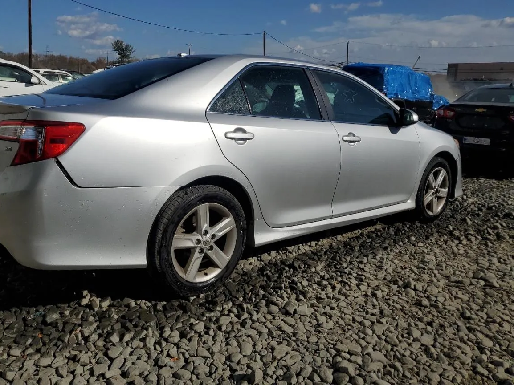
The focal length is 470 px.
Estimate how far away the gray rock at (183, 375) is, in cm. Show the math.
Opposite edges: (173, 375), (191, 375)
Real size ≈ 8.4 cm
Size in pixels = 191 - 173 = 18 px
Distance from the camera = focal length · real size / size in pixels = 470 · 8.4 / 18 = 219.3 cm
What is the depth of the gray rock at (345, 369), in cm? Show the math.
Opposite edges: (336, 364), (355, 373)
Real size ≈ 10.3 cm
Size in pixels = √((355 - 336)² + (373 - 364)²) = 21 px
Distance from the camera = focal length · real size / size in pixels = 470 · 10.3 / 21 = 230.5 cm
